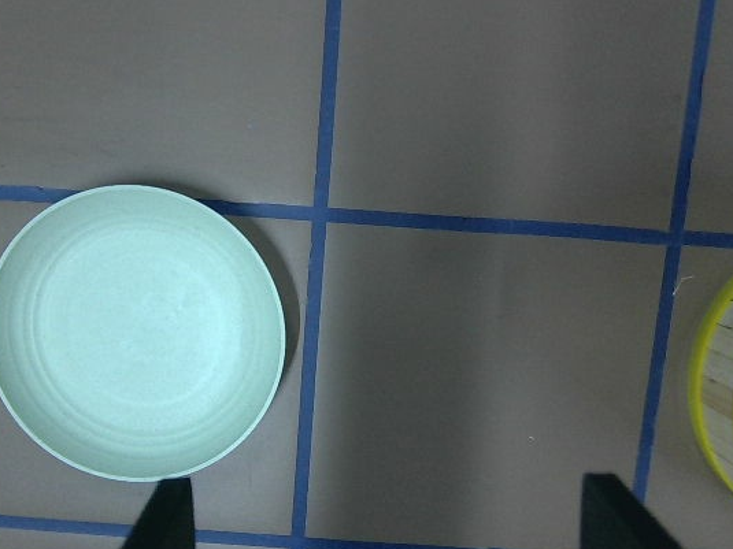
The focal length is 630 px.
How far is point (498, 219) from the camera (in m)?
0.434
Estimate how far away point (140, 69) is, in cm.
42.4
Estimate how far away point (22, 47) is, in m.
0.424
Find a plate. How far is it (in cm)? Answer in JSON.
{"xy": [133, 322], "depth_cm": 44.3}
